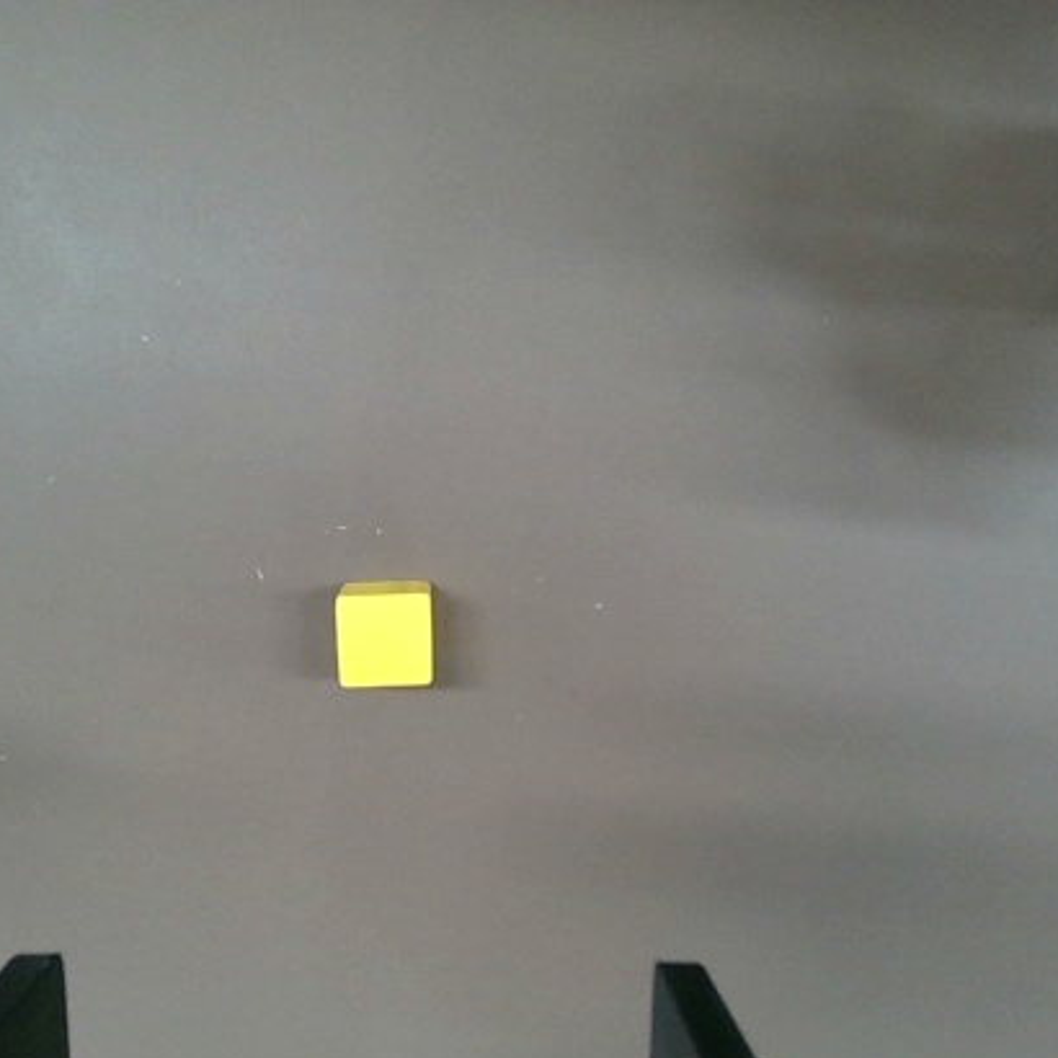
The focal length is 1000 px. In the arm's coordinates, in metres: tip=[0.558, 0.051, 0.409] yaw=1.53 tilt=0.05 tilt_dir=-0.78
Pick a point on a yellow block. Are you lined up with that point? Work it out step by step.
Yellow block: at (385, 636)
Going straight down, the gripper lands at: (432, 631)
Offset right in the picture ≈ -0.024 m
Offset up in the picture ≈ -0.002 m
Picture right, in the arm's axes = (cos(yaw), sin(yaw)) = (cos(1.53), sin(1.53)) = (0.041, 0.999)
Picture up, in the arm's axes = (-sin(yaw), cos(yaw)) = (-0.999, 0.041)
Move = offset right * picture right + offset up * picture up = -0.024 * (0.041, 0.999) + (-0.002) * (-0.999, 0.041) = (0.001, -0.024) m
New position = tip + move = (0.558, 0.051) + (0.001, -0.024) = (0.559, 0.027) m
Distance to move = sqrt(0.001^2 + (-0.024)^2) = 0.024 m
Lined up (within 0.02 m)? 0.024 >= 0.02, so no
